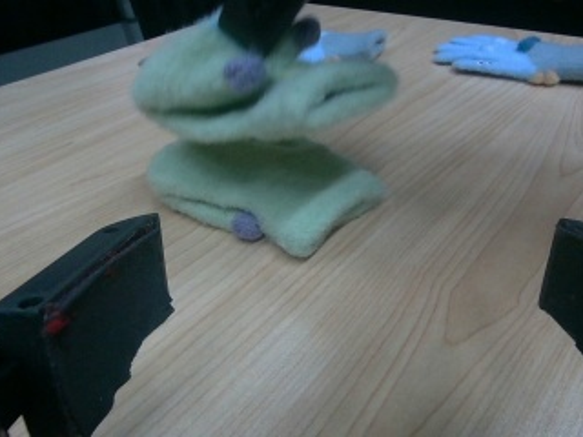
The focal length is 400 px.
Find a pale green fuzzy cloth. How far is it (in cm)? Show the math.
Position in the image: (241, 164)
Opposite edges: (135, 100), (357, 165)
Size in pixels = sqrt((357 - 135)**2 + (165 - 100)**2) = 231 px
Actual size ~ 10.7 cm
Depth = focal length * actual size / size in pixels = 400 * 10.7 / 231 = 18.5 cm
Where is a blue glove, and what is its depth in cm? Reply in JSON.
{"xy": [534, 60], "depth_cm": 30.4}
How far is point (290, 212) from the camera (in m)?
0.176
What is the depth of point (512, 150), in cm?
23.2
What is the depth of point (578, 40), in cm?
37.5
